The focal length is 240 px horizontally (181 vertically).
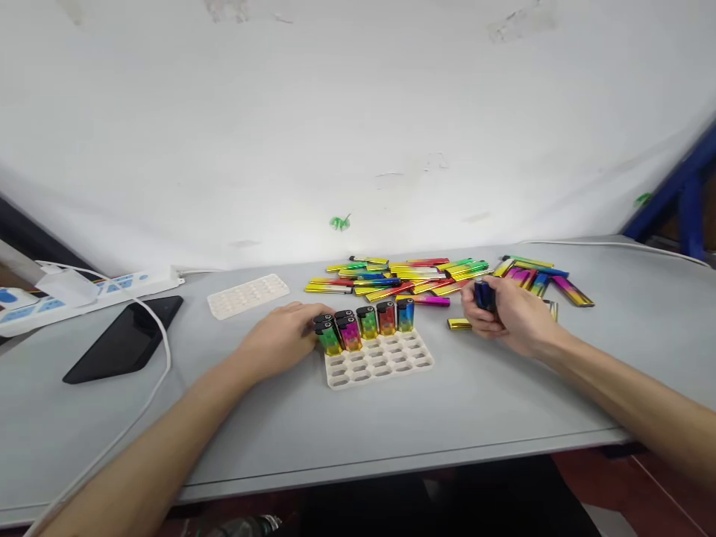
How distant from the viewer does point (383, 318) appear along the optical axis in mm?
291

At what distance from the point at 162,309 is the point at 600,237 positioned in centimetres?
87.9

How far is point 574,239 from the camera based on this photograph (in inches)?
19.82

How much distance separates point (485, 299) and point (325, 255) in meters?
0.330

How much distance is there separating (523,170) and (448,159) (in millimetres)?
140

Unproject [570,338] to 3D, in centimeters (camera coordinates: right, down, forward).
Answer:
(19.3, 8.4, 20.5)

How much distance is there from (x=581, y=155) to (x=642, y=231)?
29.9cm

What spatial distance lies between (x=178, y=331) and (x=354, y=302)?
260 mm

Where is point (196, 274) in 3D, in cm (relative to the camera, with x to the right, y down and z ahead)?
(-33.5, 1.8, 51.4)

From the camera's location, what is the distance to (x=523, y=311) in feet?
0.692

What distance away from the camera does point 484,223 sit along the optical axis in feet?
1.532

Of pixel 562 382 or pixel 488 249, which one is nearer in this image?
pixel 562 382

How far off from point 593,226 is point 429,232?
0.366m

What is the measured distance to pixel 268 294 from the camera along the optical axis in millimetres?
402

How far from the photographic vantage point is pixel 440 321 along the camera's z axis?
0.326m

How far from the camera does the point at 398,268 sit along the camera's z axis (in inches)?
16.51

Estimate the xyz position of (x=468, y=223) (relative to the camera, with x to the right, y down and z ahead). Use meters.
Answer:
(0.220, -0.118, 0.463)

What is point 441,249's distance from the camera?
1.633 feet

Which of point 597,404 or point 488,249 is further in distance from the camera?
point 488,249

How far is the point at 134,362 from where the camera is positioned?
313 mm
